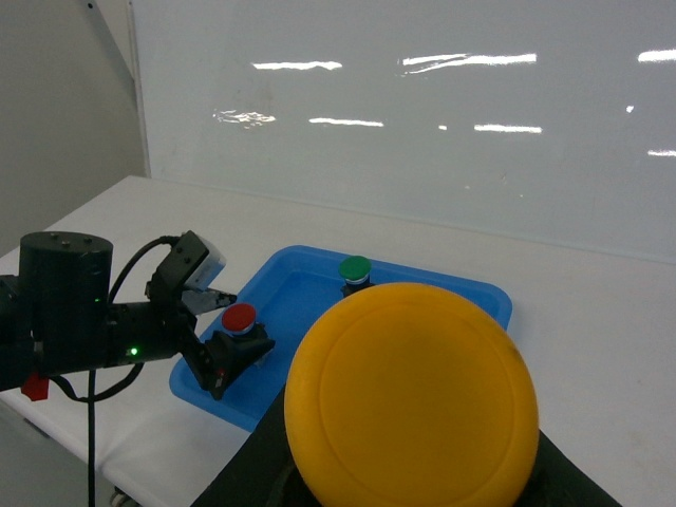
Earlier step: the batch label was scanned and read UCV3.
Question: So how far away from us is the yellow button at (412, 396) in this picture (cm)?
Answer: 6 centimeters

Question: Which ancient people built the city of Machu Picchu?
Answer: The Inca

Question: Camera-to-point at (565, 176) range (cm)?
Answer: 55 centimeters

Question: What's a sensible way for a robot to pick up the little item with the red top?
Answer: Grip its sides gently

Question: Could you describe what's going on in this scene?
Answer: A black robotic arm reaches in from the left over a white table, with its gripper at a small red-topped object by a blue tray. Another small object with a green top is at the tray, and a large round yellow object fills the foreground. Behind the table is a glossy pale panel with bright reflections.

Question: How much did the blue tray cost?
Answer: I can't tell the tray's price from a photo.

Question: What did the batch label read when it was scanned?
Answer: UCV3

